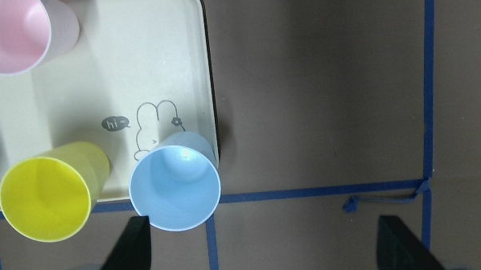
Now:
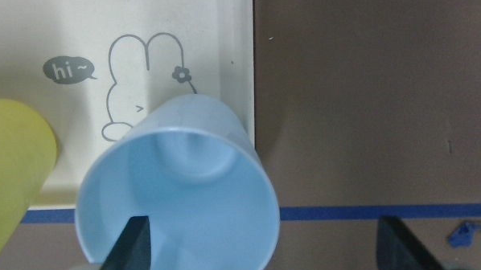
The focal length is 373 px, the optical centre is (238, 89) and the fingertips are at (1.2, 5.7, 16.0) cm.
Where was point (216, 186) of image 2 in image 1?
[198, 181]
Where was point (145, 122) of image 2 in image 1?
[157, 148]
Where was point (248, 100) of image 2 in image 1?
[213, 132]
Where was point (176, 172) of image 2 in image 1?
[176, 175]
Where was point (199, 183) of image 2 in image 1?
[189, 181]
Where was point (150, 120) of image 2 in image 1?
[159, 147]
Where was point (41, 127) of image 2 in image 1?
[102, 155]
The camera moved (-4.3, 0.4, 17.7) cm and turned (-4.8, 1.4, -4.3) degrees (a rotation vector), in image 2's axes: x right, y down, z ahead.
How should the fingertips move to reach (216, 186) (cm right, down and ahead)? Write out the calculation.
Same point in image 1: (198, 181)
Lens distortion: small
Corrected for the turn = (198, 181) rotated by (4.8, -1.4, 4.3) degrees = (184, 145)
Disparity in y = 145 - 186 = -41 px
Pixels from centre = 145 - 89 = 56 px
Depth = (focal length · move down - pixels from centre · move ahead) / disparity = (373 · 0.4 - 56 · 17.7) / (-41) = (149.2 - 991.2) / (-41) = -842 / (-41) = 20.5 cm
Right of the camera = (x - centre x) · depth / focal length = (216 - 238) · 20.5 / 373 = -1.2 cm
Down from the camera = (y - centre y) · depth / focal length = (186 - 89) · 20.5 / 373 = 5.3 cm
From the fingertips = (right, down, depth) - fingertips = (-1.2, 5.3, 20.5) - (1.2, 5.7, 16.0) = (-2.4, -0.4, 4.5) cm
Would closing now pinch that exact spot? no
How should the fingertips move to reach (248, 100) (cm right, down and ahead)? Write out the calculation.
Same point in image 1: (213, 132)
Lens distortion: small
Corrected for the turn = (213, 132) rotated by (4.8, -1.4, 4.3) degrees = (202, 98)
Disparity in x = 202 - 248 = -46 px
Pixels from centre = 202 - 238 = -36 px
Depth = (focal length · move right - pixels from centre · move ahead) / disparity = (373 · (-4.3) - (-36) · 17.7) / (-46) = (-1603.9 - (-637.2)) / (-46) = -966.7 / (-46) = 21.0 cm
Right of the camera = (x - centre x) · depth / focal length = (248 - 238) · 21.0 / 373 = 0.6 cm
Down from the camera = (y - centre y) · depth / focal length = (100 - 89) · 21.0 / 373 = 0.6 cm
From the fingertips = (right, down, depth) - fingertips = (0.6, 0.6, 21.0) - (1.2, 5.7, 16.0) = (-0.6, -5.1, 5.0) cm
Would closing now pinch that exact spot? no
